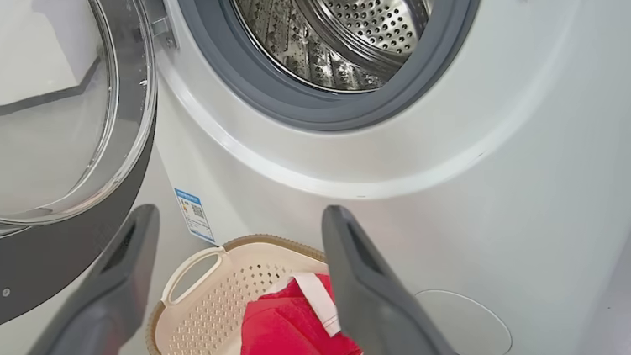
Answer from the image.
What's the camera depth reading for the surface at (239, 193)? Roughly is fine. Around 60 centimetres.
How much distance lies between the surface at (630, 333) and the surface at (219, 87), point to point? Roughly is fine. Roughly 58 centimetres.
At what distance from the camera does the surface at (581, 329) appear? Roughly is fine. 43 centimetres.
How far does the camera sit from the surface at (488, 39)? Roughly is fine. It's roughly 34 centimetres from the lens.
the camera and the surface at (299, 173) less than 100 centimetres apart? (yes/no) Yes
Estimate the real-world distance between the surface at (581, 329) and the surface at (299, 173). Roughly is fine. Somewhere around 31 centimetres.
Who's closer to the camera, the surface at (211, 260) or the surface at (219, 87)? Looks like the surface at (219, 87).
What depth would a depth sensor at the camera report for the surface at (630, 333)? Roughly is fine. It's 58 centimetres away.
